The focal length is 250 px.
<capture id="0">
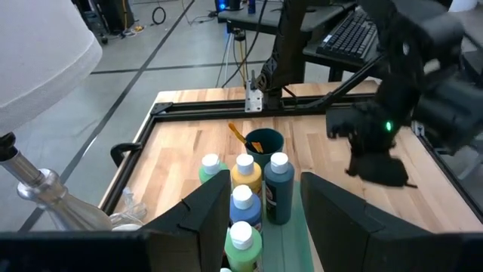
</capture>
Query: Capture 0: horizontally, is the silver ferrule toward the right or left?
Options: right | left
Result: left
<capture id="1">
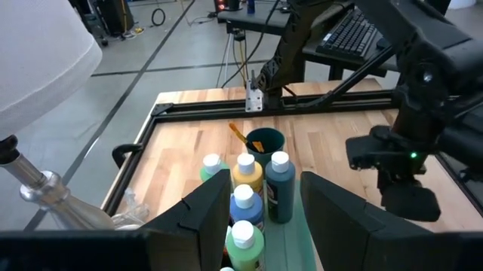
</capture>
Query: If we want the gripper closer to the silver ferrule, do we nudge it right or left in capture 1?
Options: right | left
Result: left
